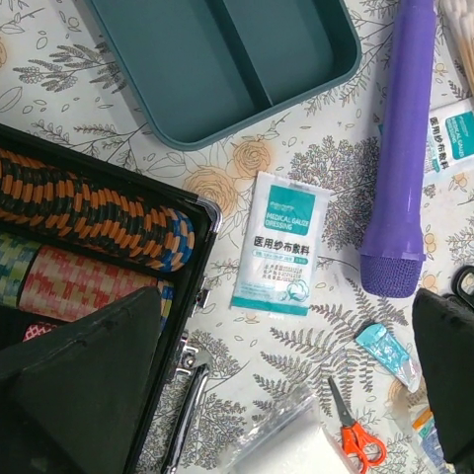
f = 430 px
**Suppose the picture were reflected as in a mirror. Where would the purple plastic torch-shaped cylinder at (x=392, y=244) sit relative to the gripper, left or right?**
left

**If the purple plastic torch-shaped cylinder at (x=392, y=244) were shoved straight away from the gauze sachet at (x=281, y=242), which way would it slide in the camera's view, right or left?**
right

